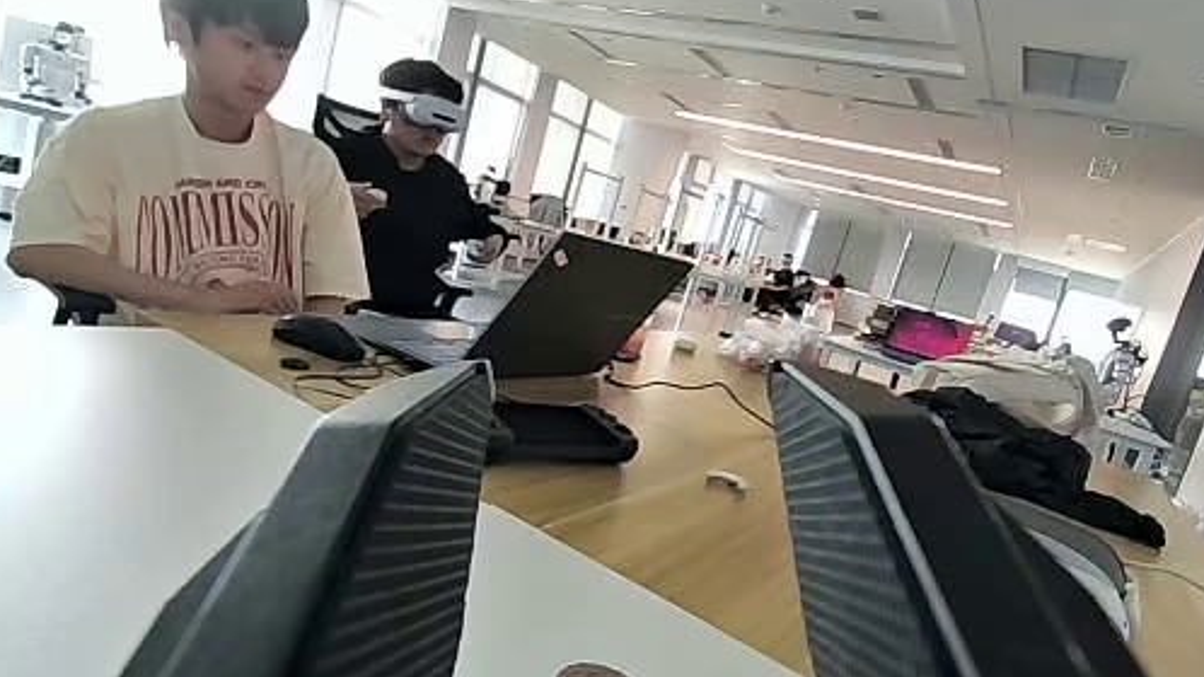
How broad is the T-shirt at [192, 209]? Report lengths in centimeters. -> 20.1cm
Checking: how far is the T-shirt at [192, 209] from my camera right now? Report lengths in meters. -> 1.024m
